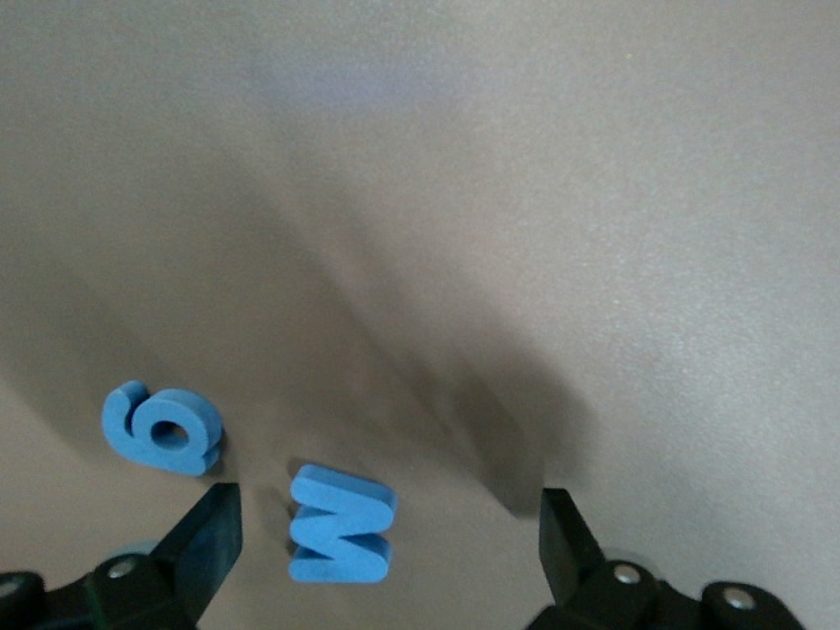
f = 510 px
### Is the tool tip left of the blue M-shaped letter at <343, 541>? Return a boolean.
False

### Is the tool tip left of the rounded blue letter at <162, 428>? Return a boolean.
False

